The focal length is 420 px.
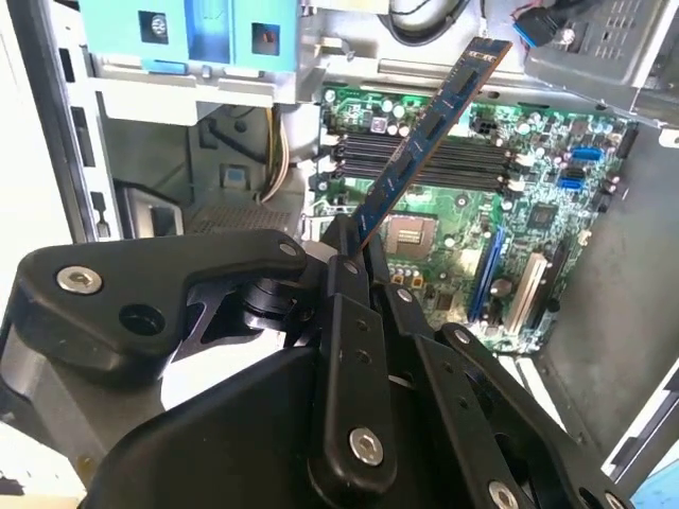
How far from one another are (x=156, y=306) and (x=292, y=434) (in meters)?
0.032

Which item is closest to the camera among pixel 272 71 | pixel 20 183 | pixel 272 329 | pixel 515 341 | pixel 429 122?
pixel 272 329

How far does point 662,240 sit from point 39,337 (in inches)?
13.98

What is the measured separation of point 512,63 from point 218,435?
13.39 inches

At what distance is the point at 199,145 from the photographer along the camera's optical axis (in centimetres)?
34.8

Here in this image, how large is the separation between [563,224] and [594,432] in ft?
0.576

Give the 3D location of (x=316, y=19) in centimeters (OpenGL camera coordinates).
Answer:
(-1.3, 13.4, -23.8)

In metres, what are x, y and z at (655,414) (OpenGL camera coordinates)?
(0.199, -0.101, -0.261)

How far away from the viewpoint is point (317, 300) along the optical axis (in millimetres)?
116

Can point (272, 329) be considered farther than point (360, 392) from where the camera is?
Yes

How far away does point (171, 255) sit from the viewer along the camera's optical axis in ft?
0.283

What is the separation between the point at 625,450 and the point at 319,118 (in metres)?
0.320

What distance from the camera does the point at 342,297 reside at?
0.333ft

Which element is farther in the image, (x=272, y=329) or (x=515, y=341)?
(x=515, y=341)

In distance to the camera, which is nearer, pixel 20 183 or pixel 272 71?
pixel 272 71

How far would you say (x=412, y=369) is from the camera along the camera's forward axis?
9.2cm

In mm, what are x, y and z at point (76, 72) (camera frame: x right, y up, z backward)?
(-109, 75, -172)

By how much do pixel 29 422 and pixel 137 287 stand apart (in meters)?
0.030

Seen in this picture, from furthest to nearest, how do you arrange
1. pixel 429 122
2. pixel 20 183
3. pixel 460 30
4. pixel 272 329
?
pixel 20 183
pixel 460 30
pixel 429 122
pixel 272 329

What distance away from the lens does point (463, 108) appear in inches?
5.15

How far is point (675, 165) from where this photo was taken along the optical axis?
0.284m

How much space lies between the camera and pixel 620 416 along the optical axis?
31.7cm

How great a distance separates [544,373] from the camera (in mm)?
420
